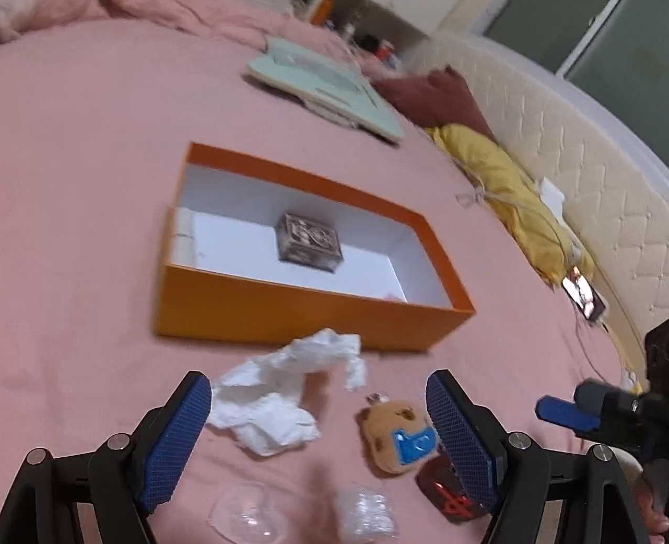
what is distance of the orange box at pixel (297, 310) to the camera
Answer in a sentence.
The camera is 7.2 in from the orange box at pixel (297, 310).
Report the depth value at the spot at pixel (46, 251). Answer in a sentence.
I'd say 6.0 in.
Need depth of the spot at pixel (434, 437) from the camera. Answer in a sentence.
The spot at pixel (434, 437) sits about 7.4 in away.
What is the range offset of the spot at pixel (338, 67) behind the spot at pixel (253, 217)? Tell me briefly.
by 25.5 in
The spot at pixel (228, 263) is further than the spot at pixel (219, 419) by how much? Tell me briefly.
3.4 in behind.
